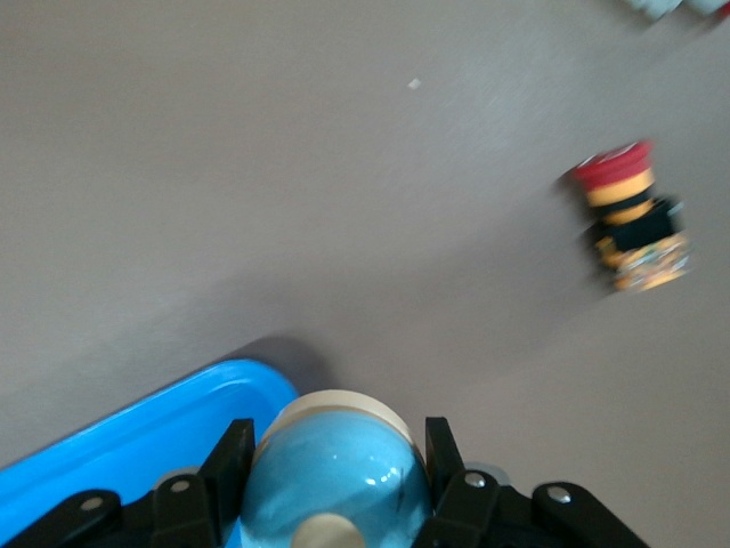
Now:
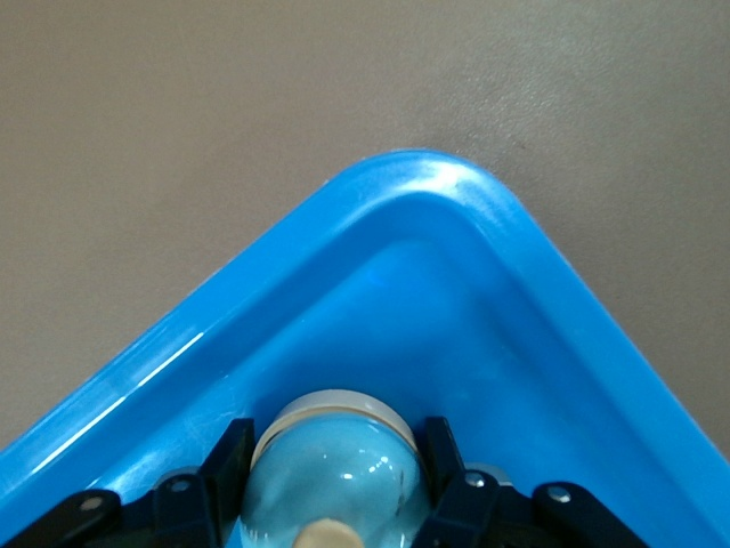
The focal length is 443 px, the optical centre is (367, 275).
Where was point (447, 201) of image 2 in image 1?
[260, 387]
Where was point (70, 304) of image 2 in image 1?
[66, 372]
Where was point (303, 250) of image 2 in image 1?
[187, 396]
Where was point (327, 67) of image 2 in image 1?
[228, 278]
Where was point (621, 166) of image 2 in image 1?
[374, 365]
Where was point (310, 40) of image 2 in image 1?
[221, 261]
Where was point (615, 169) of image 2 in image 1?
[371, 366]
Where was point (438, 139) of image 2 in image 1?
[281, 331]
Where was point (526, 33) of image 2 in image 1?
[338, 285]
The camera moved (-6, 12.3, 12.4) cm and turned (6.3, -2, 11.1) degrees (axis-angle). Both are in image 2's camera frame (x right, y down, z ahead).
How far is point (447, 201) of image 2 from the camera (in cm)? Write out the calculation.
Same point in image 1: (260, 387)
Lens distortion: small
With the camera's turn undone = (260, 387) rotated by (-6.3, 2, -11.1) degrees = (301, 457)
Shift in y = 457 - 201 = 256 px
Pixels from centre = 457 - 275 = 182 px
Depth = (focal length * move down - pixels from centre * move ahead) / shift = (443 * 12.3 - 182 * 12.4) / 256 = (5448.9 - 2256.8) / 256 = 3192.1 / 256 = 12.5 cm
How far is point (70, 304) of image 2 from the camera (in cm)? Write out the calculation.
Same point in image 1: (66, 372)
Lens distortion: small
With the camera's turn undone = (66, 372) rotated by (-6.3, 2, -11.1) degrees = (106, 478)
Shift in y = 478 - 304 = 174 px
Pixels from centre = 478 - 275 = 203 px
Depth = (focal length * move down - pixels from centre * move ahead) / shift = (443 * 12.3 - 203 * 12.4) / 174 = (5448.9 - 2517.2) / 174 = 2931.7 / 174 = 16.8 cm
